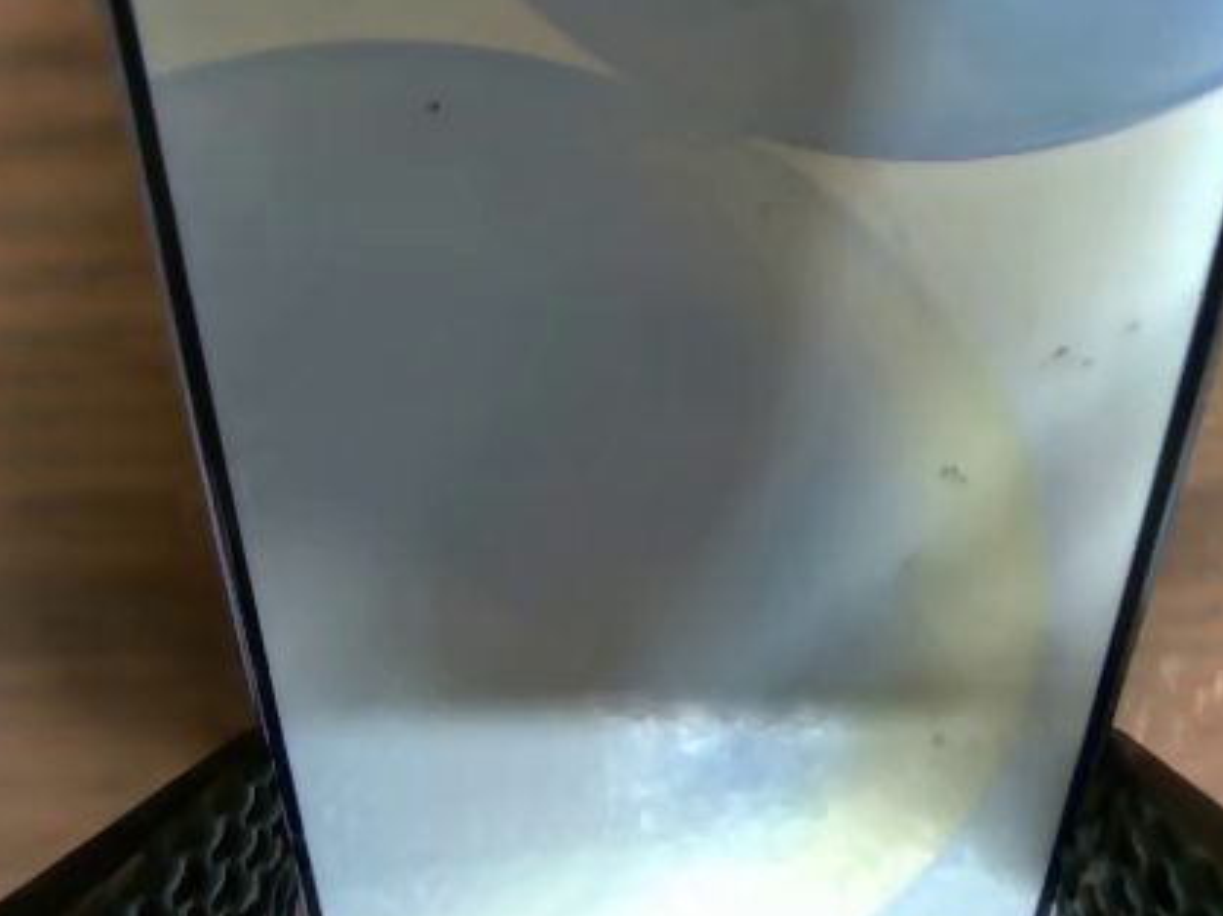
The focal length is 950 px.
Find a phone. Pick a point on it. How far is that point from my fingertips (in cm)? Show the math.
Where the fingertips would meet: pixel (634, 786), depth ≈ 9.5 cm
Phone: pixel (703, 229), depth ≈ 6.5 cm
Ahead = object depth - fingertip depth = 6.5 - 9.5 = -3.0 cm
Right of the fingertips ≈ 0.5 cm
Down from the fingertips ≈ -4.9 cm
Total distance = √(ahead² + right² + down²) = √((-3.0)² + 0.5² + (-4.9)²) = 5.8 cm
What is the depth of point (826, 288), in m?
0.067
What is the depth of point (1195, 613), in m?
0.090
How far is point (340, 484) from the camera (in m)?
0.072
